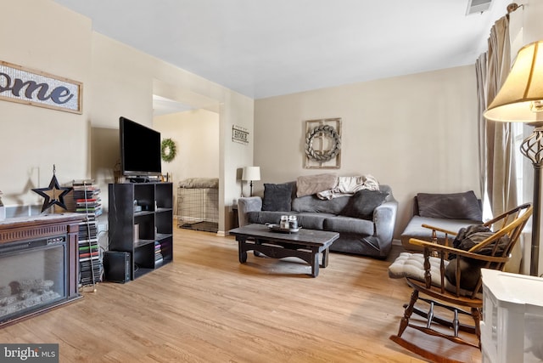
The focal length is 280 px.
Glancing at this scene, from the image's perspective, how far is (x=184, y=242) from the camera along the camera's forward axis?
166 inches

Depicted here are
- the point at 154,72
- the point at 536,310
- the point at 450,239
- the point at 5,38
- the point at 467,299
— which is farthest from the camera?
the point at 154,72

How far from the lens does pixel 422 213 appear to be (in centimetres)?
375

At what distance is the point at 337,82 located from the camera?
448 centimetres

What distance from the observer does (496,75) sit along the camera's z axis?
230 centimetres

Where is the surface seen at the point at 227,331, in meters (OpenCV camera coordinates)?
(-0.29, 1.00, 1.83)

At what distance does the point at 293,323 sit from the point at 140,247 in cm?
198

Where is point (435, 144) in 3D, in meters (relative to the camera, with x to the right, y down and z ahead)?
(2.37, -0.54, 3.97)

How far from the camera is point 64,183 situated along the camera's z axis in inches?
100

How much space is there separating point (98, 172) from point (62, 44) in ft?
4.02

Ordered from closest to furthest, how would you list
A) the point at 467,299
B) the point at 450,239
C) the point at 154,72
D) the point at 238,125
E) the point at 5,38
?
the point at 467,299 → the point at 5,38 → the point at 450,239 → the point at 154,72 → the point at 238,125

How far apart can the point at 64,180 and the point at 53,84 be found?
86cm

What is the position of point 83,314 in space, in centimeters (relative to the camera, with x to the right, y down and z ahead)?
(-139, 98, 204)

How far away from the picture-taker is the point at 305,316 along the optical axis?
2.03 m

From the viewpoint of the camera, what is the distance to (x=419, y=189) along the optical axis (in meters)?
4.08

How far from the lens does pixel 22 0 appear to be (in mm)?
2242

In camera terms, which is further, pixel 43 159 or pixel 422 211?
pixel 422 211

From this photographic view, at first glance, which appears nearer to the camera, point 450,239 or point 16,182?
point 16,182

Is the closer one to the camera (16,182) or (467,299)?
(467,299)

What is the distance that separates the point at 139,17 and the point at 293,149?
10.3 feet

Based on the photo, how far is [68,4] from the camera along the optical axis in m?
2.46

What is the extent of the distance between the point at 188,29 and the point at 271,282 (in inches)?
106

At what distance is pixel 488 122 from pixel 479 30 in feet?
3.69
